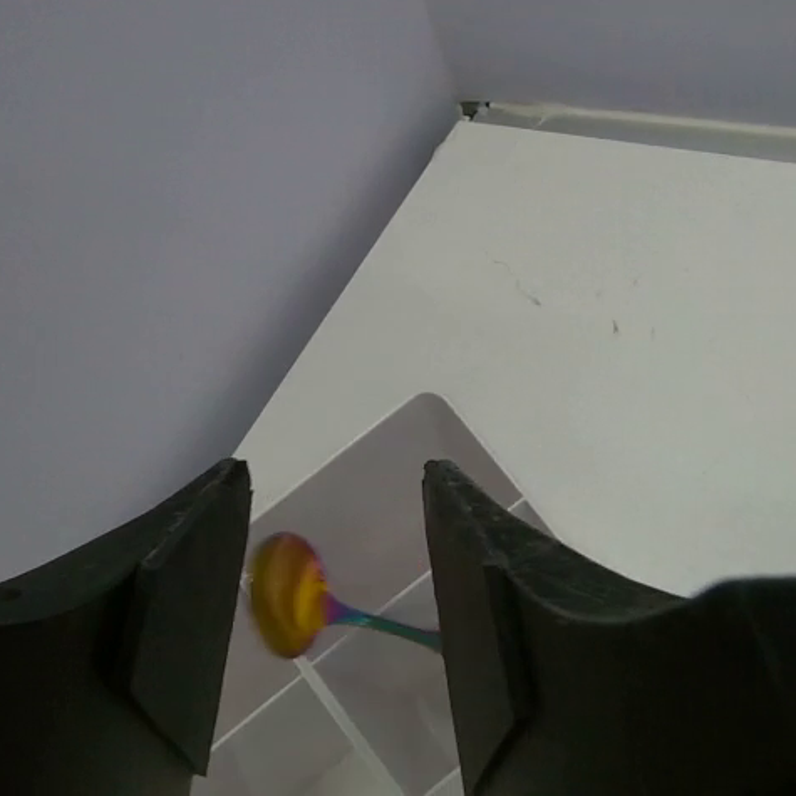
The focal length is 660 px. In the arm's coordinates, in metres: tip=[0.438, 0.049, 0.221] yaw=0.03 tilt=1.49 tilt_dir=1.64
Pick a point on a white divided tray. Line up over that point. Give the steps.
White divided tray: pixel (347, 719)
Spot straight below the gripper: (498, 663)
Error right in the image ≈ -0.037 m
Error up in the image ≈ -0.036 m
Image right, in the arm's axes = (cos(yaw), sin(yaw)) = (cos(0.03), sin(0.03)) = (1.000, 0.030)
Image up, in the arm's axes = (-sin(yaw), cos(yaw)) = (-0.030, 1.000)
Move = error right · image right + error up · image up = -0.037 · (1.000, 0.030) + (-0.036) · (-0.030, 1.000) = (-0.036, -0.037) m
Goal = tip + move = (0.438, 0.049) + (-0.036, -0.037) = (0.402, 0.012) m
Distance to move = √((-0.036)² + (-0.037)²) = 0.052 m
Lined up before the move (within 0.02 m)? 0.052 ≥ 0.02, so no
